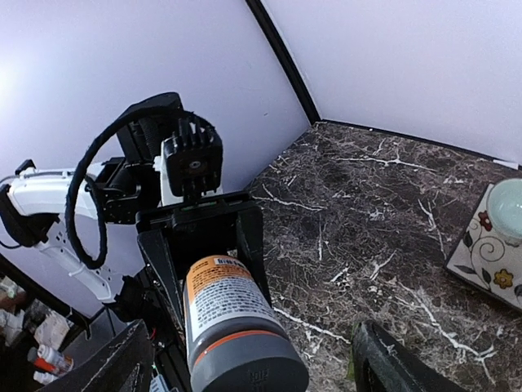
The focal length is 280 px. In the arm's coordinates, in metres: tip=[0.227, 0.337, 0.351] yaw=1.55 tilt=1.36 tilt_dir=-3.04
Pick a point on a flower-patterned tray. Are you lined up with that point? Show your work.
Flower-patterned tray: pixel (484, 253)
Going straight down, the gripper lands at: (266, 345)
Error right in the picture: about 0.228 m
Error up in the picture: about 0.161 m
Picture right, in the arm's axes = (cos(yaw), sin(yaw)) = (cos(1.55), sin(1.55)) = (0.021, 1.000)
Picture up, in the arm's axes = (-sin(yaw), cos(yaw)) = (-1.000, 0.021)
Move = error right * picture right + error up * picture up = 0.228 * (0.021, 1.000) + 0.161 * (-1.000, 0.021) = (-0.156, 0.231) m
New position = tip + move = (0.227, 0.337) + (-0.156, 0.231) = (0.071, 0.568) m
Distance to move = sqrt((-0.156)^2 + 0.231^2) = 0.279 m
Lined up (within 0.02 m)? 0.279 >= 0.02, so no
